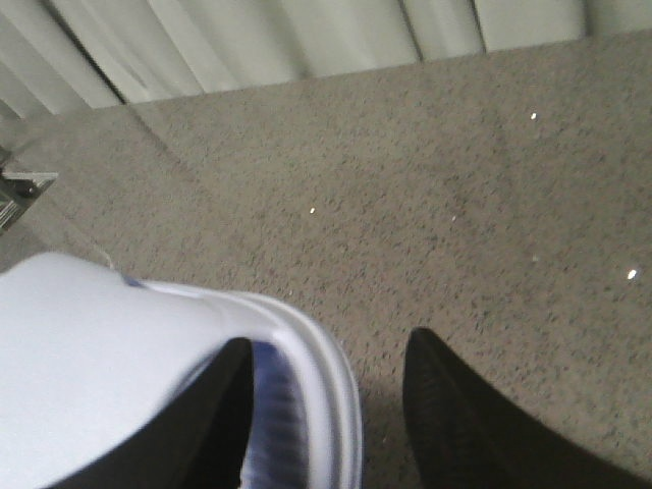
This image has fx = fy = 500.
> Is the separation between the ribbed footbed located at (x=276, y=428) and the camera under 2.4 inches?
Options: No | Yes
No
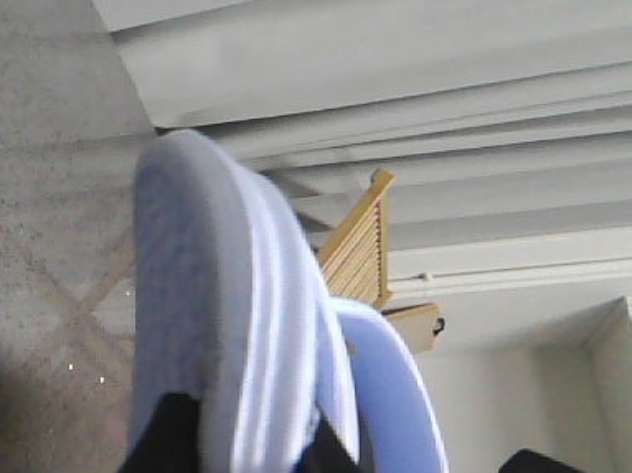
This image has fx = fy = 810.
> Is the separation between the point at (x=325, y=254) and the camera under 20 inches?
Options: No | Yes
No
